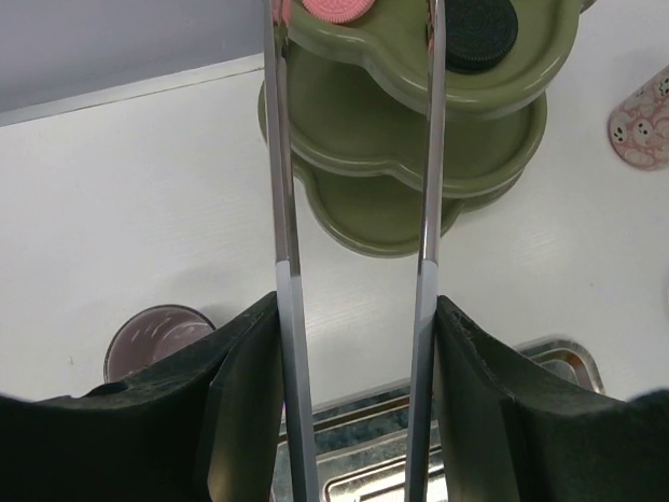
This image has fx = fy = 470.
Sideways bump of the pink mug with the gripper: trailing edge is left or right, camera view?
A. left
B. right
A
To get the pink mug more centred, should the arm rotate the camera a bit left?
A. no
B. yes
A
